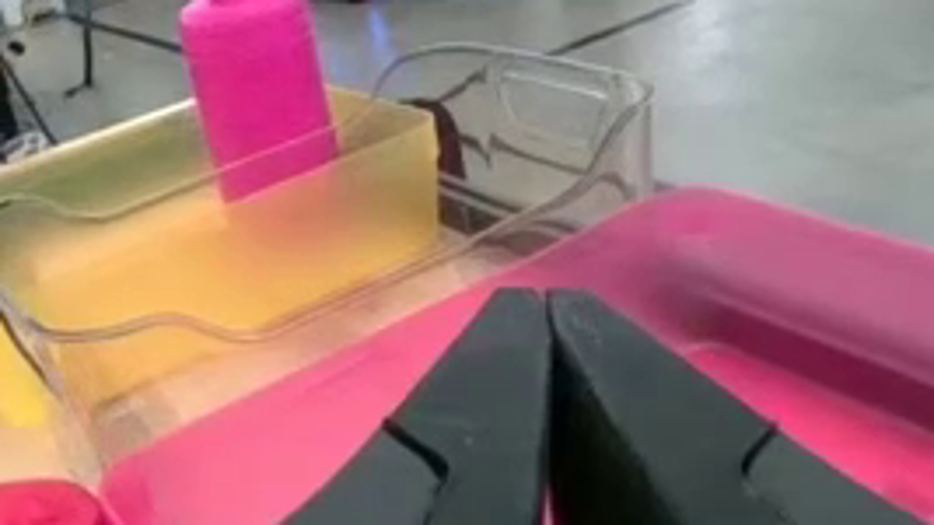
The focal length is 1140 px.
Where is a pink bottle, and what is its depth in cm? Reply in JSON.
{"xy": [243, 26], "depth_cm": 60.6}
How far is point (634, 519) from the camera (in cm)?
7.3
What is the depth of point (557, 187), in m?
0.583
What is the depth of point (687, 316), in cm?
46.1
